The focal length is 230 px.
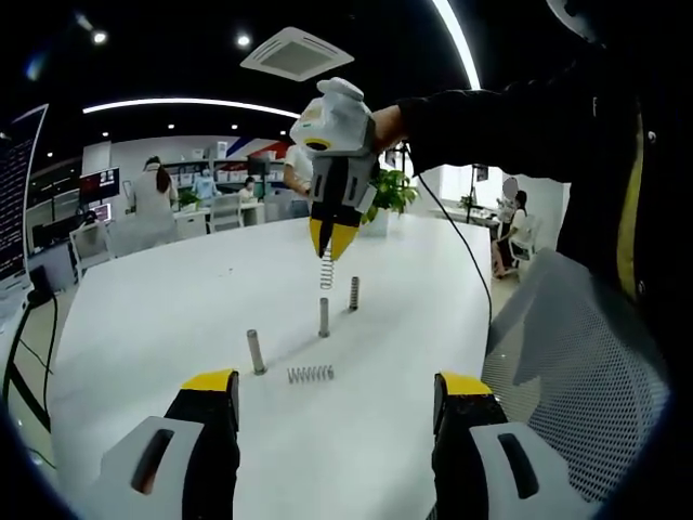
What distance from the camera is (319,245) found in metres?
0.283

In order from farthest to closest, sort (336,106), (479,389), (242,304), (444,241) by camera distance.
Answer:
(444,241)
(242,304)
(336,106)
(479,389)

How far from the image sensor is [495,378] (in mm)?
220

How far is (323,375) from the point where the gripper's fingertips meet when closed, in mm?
148

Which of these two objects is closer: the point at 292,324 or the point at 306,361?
the point at 306,361

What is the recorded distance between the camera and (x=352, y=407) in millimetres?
202

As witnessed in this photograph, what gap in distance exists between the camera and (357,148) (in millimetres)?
212

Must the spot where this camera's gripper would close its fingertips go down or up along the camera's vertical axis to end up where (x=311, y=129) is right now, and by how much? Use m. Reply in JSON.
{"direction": "up", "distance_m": 0.190}

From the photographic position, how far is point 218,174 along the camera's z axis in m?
4.579

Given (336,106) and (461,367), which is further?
(461,367)

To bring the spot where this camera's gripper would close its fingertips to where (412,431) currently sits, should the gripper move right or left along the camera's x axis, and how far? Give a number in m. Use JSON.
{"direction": "right", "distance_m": 0.063}

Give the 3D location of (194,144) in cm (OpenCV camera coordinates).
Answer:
(-352.8, -295.2, 408.1)

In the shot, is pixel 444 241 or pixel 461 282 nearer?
pixel 461 282

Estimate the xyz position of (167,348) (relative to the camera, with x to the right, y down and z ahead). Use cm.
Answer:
(-25.6, 11.8, 25.0)

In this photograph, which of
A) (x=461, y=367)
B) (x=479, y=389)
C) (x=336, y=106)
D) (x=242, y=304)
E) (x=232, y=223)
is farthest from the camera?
(x=232, y=223)

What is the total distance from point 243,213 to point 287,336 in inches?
117.43

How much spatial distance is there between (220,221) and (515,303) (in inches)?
120.84

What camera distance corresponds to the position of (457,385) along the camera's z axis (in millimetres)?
87

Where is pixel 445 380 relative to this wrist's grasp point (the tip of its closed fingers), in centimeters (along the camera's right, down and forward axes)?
(4.7, -0.4, -2.2)

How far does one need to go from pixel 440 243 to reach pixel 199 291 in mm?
922

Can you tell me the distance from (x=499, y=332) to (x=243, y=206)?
2.962 m

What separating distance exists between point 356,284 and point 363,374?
6.58 inches

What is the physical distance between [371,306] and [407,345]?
0.122 meters

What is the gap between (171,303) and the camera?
0.369m

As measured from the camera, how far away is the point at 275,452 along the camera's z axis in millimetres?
145

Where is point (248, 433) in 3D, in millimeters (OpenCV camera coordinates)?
(-87, 154, 159)

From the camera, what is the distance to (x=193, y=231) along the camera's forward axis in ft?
7.941
